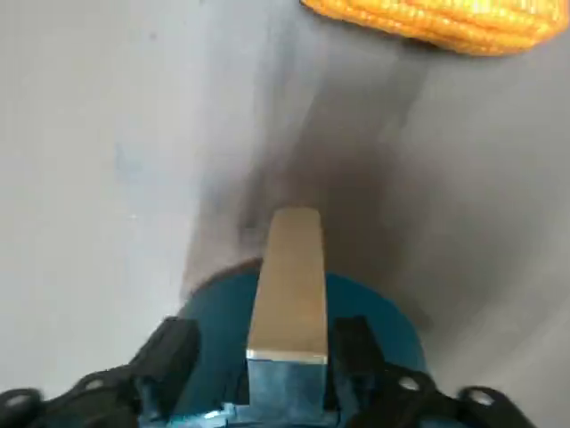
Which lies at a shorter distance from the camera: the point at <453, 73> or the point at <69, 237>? That would be the point at <453, 73>.
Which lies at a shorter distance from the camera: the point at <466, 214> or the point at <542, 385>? That would be the point at <466, 214>.
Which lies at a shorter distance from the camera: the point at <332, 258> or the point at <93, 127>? That would be the point at <93, 127>.
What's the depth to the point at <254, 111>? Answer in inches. The point at <254, 111> sits about 8.4in away.
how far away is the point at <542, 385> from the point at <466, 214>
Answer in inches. I'd say 8.5in.
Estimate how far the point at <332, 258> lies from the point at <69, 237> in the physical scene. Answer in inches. ~8.2in
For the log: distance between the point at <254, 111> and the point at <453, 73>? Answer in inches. It's about 4.7in.
